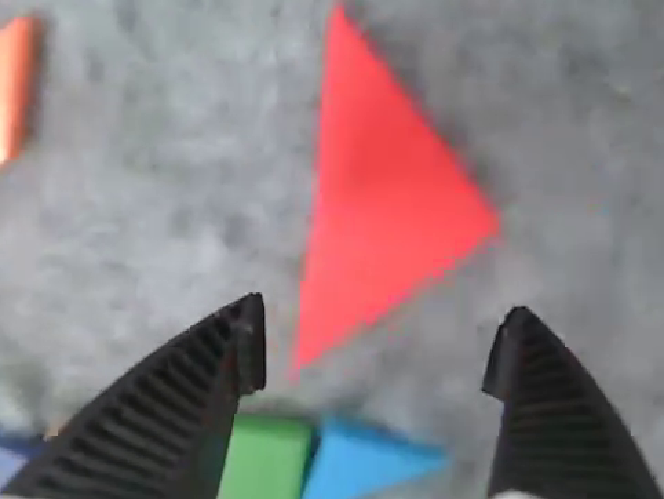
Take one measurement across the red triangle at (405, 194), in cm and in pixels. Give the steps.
Real span: about 4.5 cm
Edge pixels: (317, 186), (491, 203)
Span in pixels = sqrt((491 - 317)^2 + (203 - 186)^2) = 175 px
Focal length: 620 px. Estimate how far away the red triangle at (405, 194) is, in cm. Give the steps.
Distance = focal length * real span / span in pixels = 620 * 4.5 / 175 = 15.9 cm
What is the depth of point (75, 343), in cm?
17.9
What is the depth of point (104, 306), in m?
0.175
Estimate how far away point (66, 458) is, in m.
0.084
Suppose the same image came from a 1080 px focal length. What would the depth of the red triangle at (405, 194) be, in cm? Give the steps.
Distance = focal length * real span / span in pixels = 1080 * 4.5 / 175 = 27.8 cm
